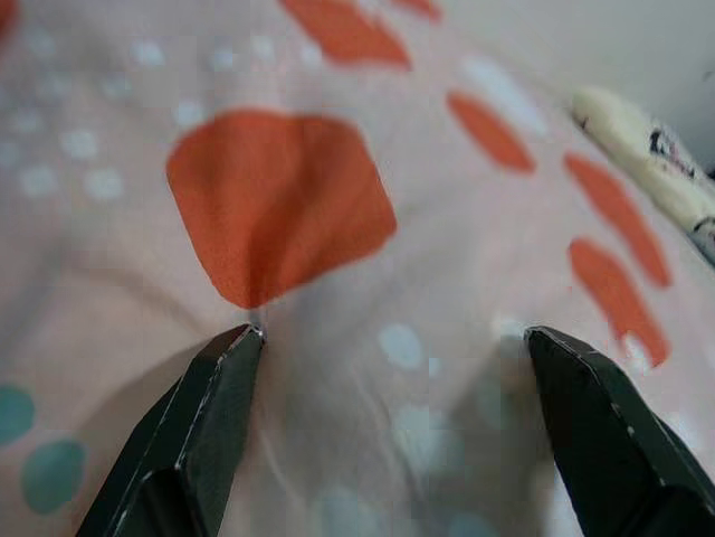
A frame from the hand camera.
what is distance of the surface at (49, 425) to the camera
Report lengths in mm. Digits only.
86
If I'm looking through this camera, how far away is the surface at (419, 217)? Report lengths in mm. Digits only.
125
distance the surface at (626, 253) and the surface at (419, 217)
Report lengths in mm. Digits only.
90
Depth reading at the surface at (626, 253)? Report lengths in mm. Digits only.
164
Which would the camera see as farther away: the surface at (344, 99) or the surface at (343, 507)?
surface at (344, 99)
Determine whether the surface at (79, 316) is positioned at a distance of less than 200 millimetres from the camera. (Y/N)
Y
Tell me how far it is between the surface at (343, 507) and the surface at (79, 316). Report lengths in mm. Digits only.
68
What's the depth of the surface at (627, 354) in this frame? Report lengths in mm. Digits only.
125
